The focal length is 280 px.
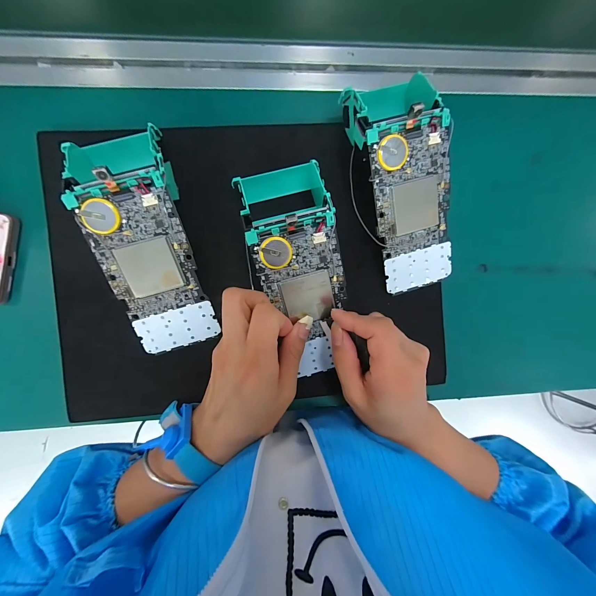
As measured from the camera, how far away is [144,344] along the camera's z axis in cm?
23.7

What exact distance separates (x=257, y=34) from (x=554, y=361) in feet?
4.347

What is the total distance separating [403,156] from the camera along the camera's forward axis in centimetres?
21.4

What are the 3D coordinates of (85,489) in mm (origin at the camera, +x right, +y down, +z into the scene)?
(-165, 148, 215)

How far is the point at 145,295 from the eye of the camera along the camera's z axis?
22.3 centimetres

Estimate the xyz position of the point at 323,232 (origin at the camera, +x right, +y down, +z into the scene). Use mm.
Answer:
(20, -51, 214)

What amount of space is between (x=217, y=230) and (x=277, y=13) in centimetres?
93.7

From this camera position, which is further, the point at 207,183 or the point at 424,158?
the point at 207,183

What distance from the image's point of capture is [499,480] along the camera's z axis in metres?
0.241

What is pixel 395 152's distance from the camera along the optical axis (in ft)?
0.693

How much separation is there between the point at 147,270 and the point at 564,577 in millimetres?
342

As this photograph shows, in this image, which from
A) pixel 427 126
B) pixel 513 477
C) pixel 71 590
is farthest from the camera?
pixel 513 477

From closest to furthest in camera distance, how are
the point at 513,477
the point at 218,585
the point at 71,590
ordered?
the point at 218,585 < the point at 71,590 < the point at 513,477

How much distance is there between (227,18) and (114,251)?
0.906m

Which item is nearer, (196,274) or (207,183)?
(196,274)

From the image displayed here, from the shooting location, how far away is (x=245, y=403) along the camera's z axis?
194mm

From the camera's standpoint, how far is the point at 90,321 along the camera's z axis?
1.258ft

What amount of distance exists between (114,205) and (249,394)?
0.165 m

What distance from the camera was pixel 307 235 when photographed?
213 mm

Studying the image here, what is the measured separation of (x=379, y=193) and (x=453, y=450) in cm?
22.9

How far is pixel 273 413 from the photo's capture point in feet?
0.656

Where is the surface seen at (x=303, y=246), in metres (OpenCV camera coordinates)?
(0.004, -0.040, 0.215)

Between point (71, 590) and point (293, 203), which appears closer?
point (71, 590)
